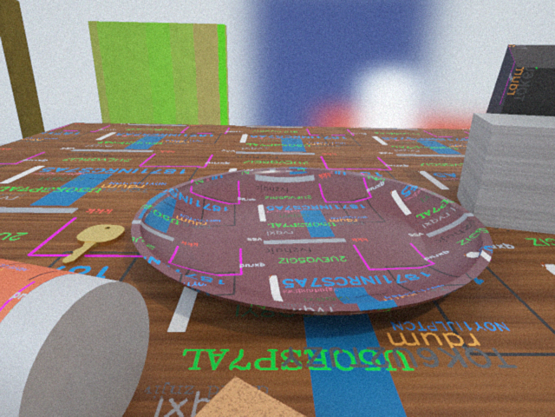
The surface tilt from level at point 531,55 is 24 deg.
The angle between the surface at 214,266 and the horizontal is 0 deg.
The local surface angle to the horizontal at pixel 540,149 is 90 deg.
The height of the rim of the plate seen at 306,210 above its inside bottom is 0.016m.
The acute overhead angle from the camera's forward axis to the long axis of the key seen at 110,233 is 6 deg.
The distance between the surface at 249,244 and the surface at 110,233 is 0.095m.
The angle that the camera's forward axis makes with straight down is 69 deg.
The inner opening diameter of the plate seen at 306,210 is 0.208m.
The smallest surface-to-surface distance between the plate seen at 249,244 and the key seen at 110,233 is 0.022m.
